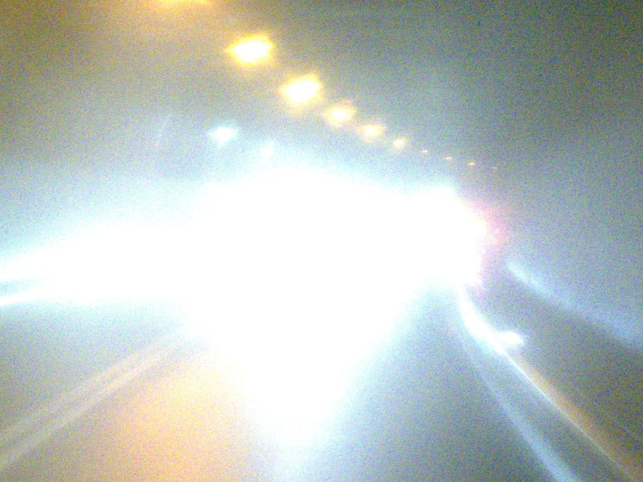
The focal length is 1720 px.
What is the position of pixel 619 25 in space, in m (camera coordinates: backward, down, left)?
(-19.41, -2.42, -3.37)

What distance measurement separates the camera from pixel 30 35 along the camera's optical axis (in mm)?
31646

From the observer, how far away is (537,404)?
14.1 metres

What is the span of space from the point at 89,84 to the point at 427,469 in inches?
1133

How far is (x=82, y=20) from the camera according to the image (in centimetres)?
3121

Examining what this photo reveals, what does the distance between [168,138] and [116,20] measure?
61.1ft

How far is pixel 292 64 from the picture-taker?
4039 cm

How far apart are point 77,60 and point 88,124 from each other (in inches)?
146

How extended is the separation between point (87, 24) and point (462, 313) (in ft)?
30.6

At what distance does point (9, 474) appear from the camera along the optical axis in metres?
10.0

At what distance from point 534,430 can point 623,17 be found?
25.0 feet

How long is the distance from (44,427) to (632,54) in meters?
9.34

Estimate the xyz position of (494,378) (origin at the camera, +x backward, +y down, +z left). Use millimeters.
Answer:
(-16351, 1301, -1644)

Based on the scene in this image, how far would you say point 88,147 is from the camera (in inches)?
1574

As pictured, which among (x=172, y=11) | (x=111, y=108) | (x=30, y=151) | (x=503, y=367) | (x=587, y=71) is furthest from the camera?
(x=111, y=108)

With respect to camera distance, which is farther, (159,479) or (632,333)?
(632,333)

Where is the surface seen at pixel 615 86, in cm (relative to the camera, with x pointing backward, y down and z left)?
(-2074, -186, -355)

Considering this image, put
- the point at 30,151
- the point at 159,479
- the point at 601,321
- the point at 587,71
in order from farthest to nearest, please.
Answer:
the point at 30,151 > the point at 587,71 > the point at 601,321 > the point at 159,479

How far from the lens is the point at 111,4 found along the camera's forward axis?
2862cm

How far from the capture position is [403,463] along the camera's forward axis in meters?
10.7

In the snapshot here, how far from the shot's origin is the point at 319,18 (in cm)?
3106

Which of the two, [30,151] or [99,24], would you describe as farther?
[30,151]

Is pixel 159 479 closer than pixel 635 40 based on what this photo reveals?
Yes
